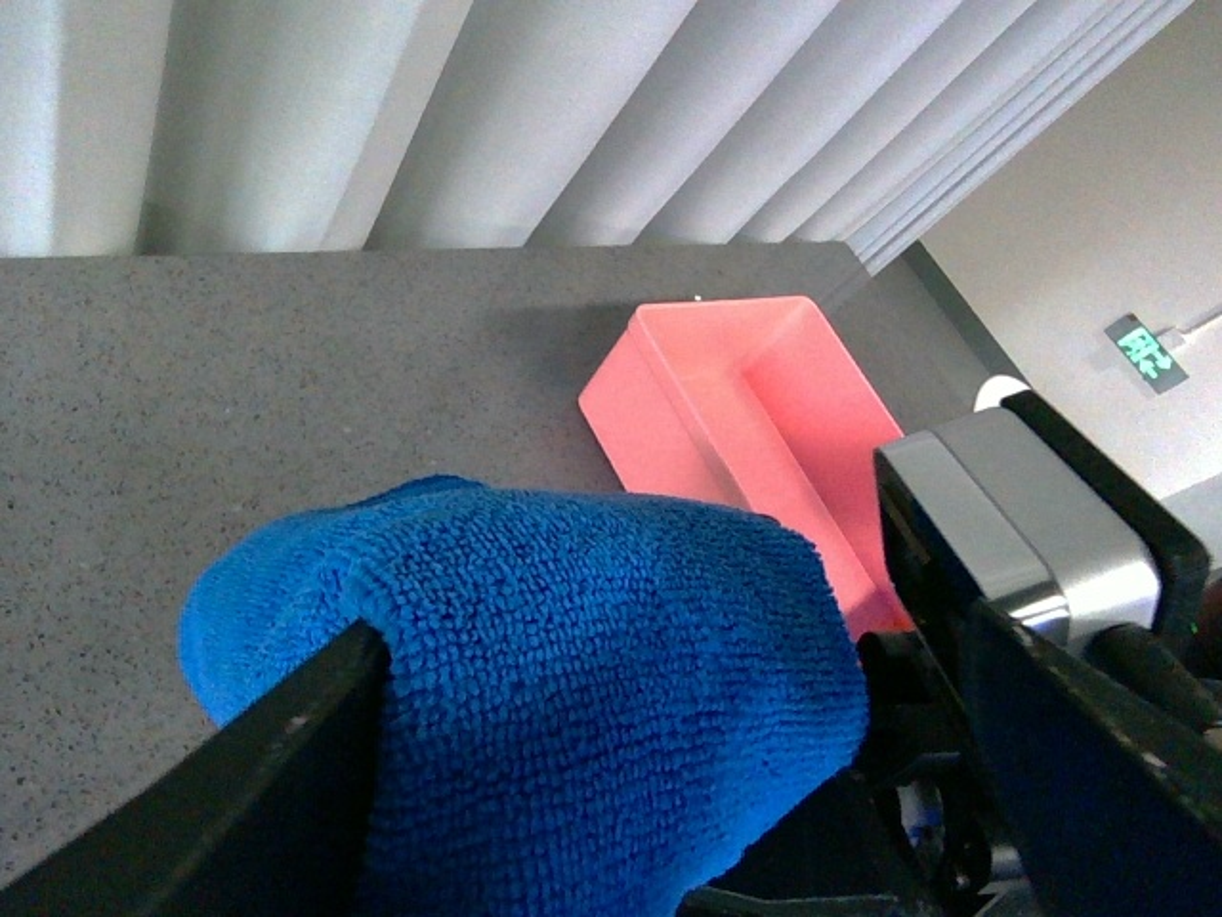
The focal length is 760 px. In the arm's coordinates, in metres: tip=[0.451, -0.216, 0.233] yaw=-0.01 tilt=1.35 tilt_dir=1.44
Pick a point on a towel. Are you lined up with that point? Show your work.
Towel: pixel (552, 667)
Going straight down, the gripper lands at: (667, 640)
Error right in the image: about -0.015 m
Error up in the image: about -0.007 m
Image right, in the arm's axes = (cos(yaw), sin(yaw)) = (cos(-0.01), sin(-0.01)) = (1.000, -0.010)
Image up, in the arm's axes = (-sin(yaw), cos(yaw)) = (0.010, 1.000)
Move = error right * image right + error up * image up = -0.015 * (1.000, -0.010) + (-0.007) * (0.010, 1.000) = (-0.015, -0.007) m
New position = tip + move = (0.451, -0.216) + (-0.015, -0.007) = (0.436, -0.223) m
Distance to move = sqrt((-0.015)^2 + (-0.007)^2) = 0.017 m
Lined up (within 0.02 m)? 0.017 < 0.02, so yes
